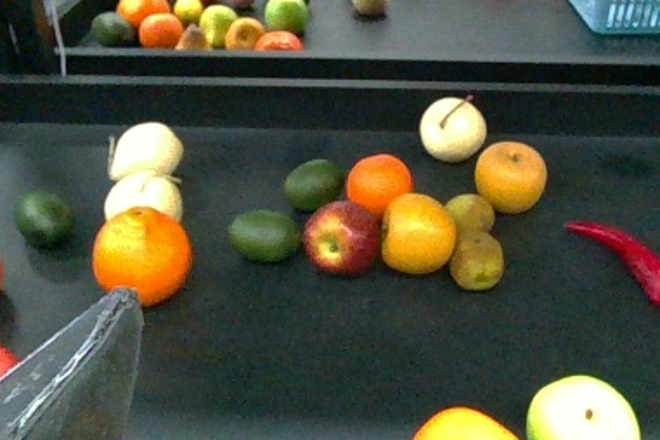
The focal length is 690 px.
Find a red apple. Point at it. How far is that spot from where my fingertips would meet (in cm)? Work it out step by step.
Where the fingertips would meet: at (414, 315), depth ≈ 10.0 cm
Red apple: at (342, 238), depth ≈ 70.9 cm
Forward = object depth - fingertip depth = 70.9 - 10.0 = 60.9 cm
Right of the fingertips ≈ -2.7 cm
Down from the fingertips ≈ 5.7 cm
Straight-line distance = √(forward² + right² + down²) = √(60.9² + (-2.7)² + 5.7²) = 61.2 cm
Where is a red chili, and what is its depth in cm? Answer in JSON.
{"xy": [629, 258], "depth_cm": 74.5}
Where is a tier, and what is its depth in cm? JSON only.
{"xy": [324, 395], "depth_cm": 60.8}
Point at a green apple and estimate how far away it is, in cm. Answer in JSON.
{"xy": [584, 433], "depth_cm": 50.4}
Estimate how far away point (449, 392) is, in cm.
60.9
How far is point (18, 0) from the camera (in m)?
0.998
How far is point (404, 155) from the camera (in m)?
0.956
